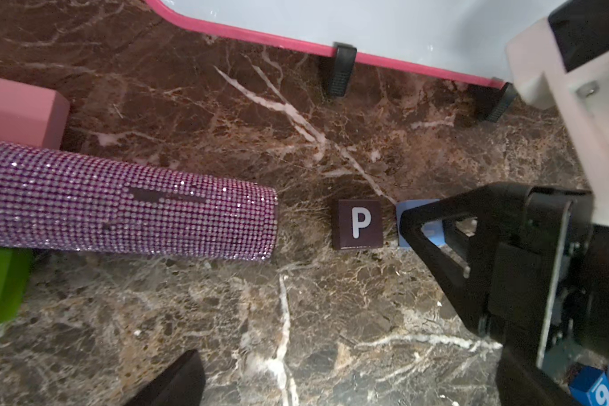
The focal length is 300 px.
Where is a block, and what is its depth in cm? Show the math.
Pixel: (357, 216)
Edges: (332, 224), (381, 224)
Size in pixels = 381 − 332 = 49 px
Actual size ≈ 3.1 cm
Depth = focal length × actual size / size in pixels = 300 × 3.1 / 49 = 19.0 cm
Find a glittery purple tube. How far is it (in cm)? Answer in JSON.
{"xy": [10, 196], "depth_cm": 10.9}
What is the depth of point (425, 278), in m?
0.214
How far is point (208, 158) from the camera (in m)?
0.171
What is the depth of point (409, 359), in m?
0.201
